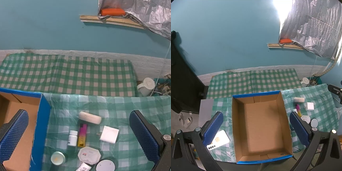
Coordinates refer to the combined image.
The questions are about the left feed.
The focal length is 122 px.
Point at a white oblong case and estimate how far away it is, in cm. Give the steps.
Position in the image: (90, 117)
Endpoints: (78, 114), (101, 121)
Span in pixels = √((101 − 78)² + (121 − 114)²) = 24 px
True span ≈ 7.4 cm
Depth = focal length × true span ÷ span in pixels = 122 × 7.4 ÷ 24 = 37.6 cm
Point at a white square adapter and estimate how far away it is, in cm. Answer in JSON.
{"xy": [109, 133], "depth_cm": 34.1}
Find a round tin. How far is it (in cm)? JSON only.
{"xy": [57, 157], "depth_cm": 27.5}
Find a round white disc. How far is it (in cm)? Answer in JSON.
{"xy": [104, 168], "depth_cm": 27.9}
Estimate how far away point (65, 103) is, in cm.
42.9
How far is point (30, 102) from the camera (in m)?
0.411
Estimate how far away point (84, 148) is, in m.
0.325
